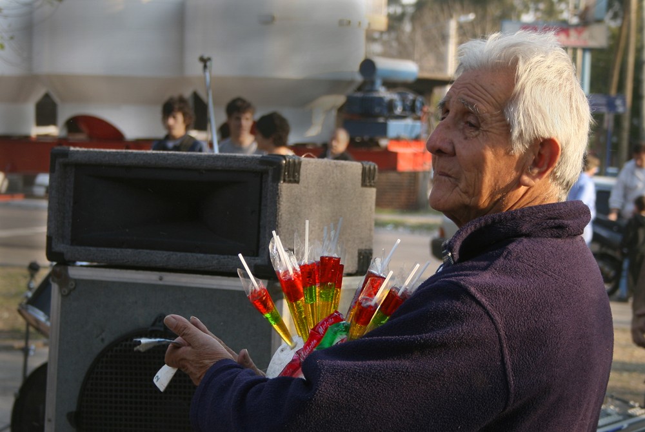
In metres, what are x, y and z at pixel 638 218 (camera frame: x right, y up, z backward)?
(3.33, -0.03, -8.30)

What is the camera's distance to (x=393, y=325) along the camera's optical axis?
129 centimetres

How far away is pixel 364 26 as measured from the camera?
22.8ft

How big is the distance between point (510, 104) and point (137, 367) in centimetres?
156

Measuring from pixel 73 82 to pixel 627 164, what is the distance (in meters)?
5.88

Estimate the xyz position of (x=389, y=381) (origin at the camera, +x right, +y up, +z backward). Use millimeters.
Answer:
(104, -258, -1228)

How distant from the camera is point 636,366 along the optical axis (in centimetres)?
590

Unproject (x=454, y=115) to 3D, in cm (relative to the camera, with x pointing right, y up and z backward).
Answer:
(25, 19, -150)

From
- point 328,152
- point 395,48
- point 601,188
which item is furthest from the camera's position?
point 395,48

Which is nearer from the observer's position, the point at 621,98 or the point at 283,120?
the point at 283,120

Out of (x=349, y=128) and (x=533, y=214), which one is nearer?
(x=533, y=214)

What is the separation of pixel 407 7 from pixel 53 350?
124 ft

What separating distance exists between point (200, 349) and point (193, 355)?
0.02 meters

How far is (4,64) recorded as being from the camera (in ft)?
23.3

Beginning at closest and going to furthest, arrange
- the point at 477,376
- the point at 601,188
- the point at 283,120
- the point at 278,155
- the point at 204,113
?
the point at 477,376, the point at 278,155, the point at 283,120, the point at 204,113, the point at 601,188

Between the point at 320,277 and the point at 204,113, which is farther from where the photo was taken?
the point at 204,113

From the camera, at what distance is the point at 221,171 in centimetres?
243

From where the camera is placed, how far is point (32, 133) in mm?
7805

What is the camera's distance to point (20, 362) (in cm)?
527

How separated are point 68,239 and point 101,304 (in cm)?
24

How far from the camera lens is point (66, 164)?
8.39 ft

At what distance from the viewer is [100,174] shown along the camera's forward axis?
8.34 feet

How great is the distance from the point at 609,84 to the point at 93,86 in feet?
51.5
